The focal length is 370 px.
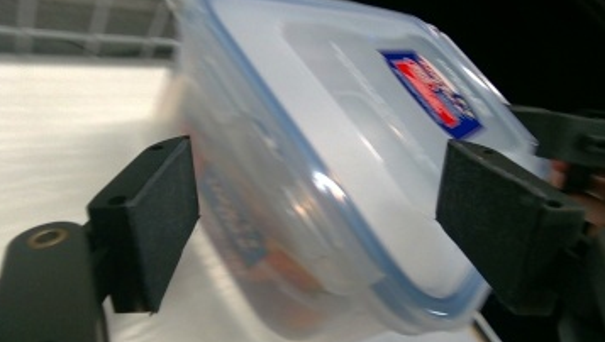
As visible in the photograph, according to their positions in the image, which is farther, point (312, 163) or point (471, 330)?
point (471, 330)

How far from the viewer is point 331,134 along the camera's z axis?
108mm

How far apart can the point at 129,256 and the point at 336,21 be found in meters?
0.128

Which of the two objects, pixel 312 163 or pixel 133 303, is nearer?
pixel 133 303

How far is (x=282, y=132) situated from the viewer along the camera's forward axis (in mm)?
98

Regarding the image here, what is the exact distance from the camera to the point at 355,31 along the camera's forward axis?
162 millimetres

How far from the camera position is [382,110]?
0.448 feet

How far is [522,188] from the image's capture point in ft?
0.266

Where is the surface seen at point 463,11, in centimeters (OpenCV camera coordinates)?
(51.3, -51.0, 117.8)

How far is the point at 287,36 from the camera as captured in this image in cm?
12.5

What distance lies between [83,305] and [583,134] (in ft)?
0.813

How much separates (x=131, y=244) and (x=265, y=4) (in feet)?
0.319

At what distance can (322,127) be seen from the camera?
0.107 meters

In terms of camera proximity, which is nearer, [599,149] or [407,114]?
[407,114]

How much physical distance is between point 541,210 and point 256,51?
8.4 centimetres

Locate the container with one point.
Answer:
(333, 161)

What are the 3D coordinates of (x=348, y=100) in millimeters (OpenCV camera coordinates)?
(16, -24, 126)

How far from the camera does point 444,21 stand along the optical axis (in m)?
1.221
